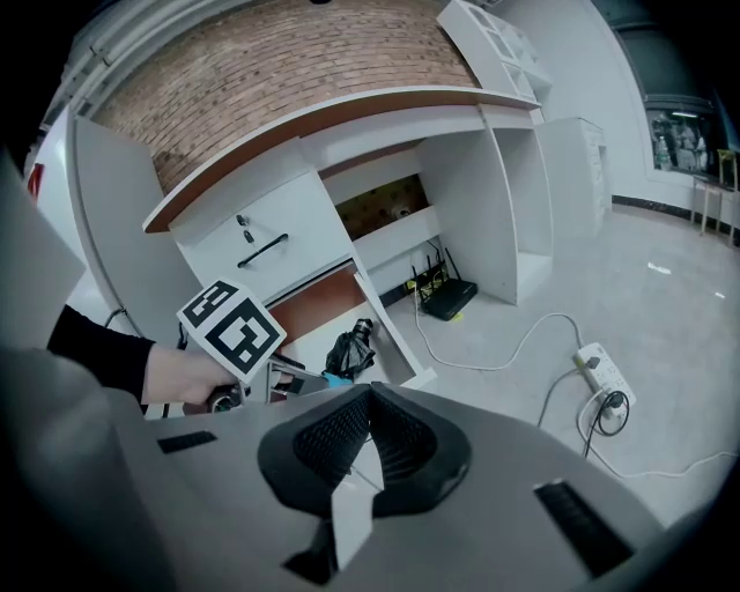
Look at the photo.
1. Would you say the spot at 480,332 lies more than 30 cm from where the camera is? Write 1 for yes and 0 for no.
1
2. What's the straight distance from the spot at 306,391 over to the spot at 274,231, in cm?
~27.3 cm
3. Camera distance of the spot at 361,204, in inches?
~32.4 in
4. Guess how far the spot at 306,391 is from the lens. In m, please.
~0.203 m
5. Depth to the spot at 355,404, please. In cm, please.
~8.7 cm
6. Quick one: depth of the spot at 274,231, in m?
~0.288 m
